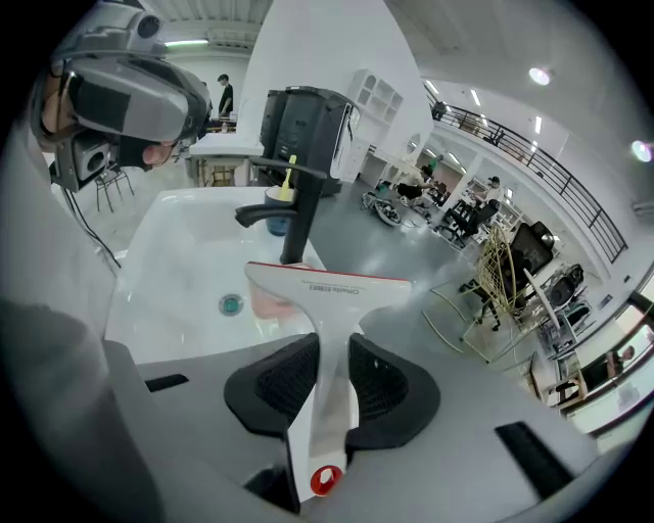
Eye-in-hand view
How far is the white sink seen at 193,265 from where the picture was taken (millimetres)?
About 309 mm.
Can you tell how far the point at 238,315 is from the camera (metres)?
About 0.291 m.
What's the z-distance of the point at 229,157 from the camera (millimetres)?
About 772 mm.
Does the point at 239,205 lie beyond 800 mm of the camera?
No.
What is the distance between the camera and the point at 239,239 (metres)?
About 0.401 m.
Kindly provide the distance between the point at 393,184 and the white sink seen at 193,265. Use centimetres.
About 385.4 cm.
